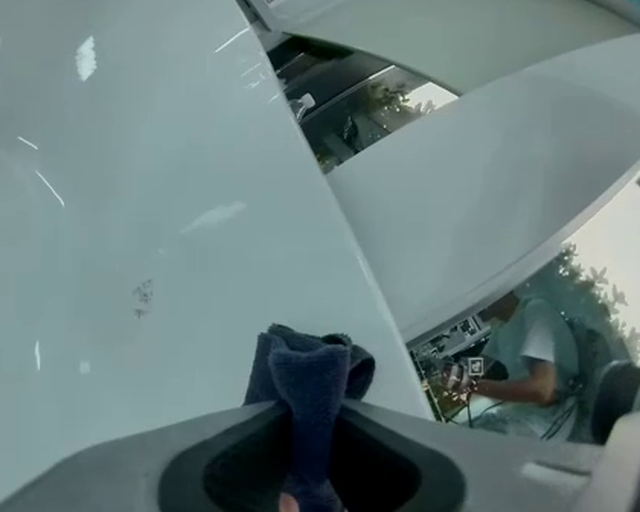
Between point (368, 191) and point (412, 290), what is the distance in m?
0.113

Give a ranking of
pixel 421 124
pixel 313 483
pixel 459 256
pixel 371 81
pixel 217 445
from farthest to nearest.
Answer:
pixel 371 81, pixel 421 124, pixel 459 256, pixel 313 483, pixel 217 445

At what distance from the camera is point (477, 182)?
19.8 centimetres

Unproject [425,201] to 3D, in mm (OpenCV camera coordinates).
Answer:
(99, -53, 210)

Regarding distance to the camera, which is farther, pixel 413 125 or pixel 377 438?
pixel 413 125

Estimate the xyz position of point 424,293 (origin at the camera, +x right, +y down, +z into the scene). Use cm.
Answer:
(8.5, 2.9, 17.7)

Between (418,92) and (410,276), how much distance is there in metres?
0.896

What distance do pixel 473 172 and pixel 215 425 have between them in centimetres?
27.4

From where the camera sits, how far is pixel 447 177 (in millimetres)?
211

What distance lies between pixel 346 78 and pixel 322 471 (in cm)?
115.7

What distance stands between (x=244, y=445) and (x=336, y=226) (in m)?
0.158

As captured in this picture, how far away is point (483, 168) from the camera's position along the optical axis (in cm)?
20.1

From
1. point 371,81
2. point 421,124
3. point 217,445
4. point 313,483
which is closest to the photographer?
point 217,445

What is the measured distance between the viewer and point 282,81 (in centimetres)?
108.1

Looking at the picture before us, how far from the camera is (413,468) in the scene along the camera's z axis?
4.7 cm

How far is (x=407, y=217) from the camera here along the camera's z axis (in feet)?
0.689

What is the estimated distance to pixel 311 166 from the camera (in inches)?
8.72

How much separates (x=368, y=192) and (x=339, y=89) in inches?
36.49

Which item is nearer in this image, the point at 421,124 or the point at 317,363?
the point at 317,363

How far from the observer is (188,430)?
0.056m

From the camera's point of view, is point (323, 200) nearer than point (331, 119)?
Yes

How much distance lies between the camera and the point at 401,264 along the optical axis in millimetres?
195

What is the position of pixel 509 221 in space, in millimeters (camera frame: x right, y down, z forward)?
(165, -35, 173)
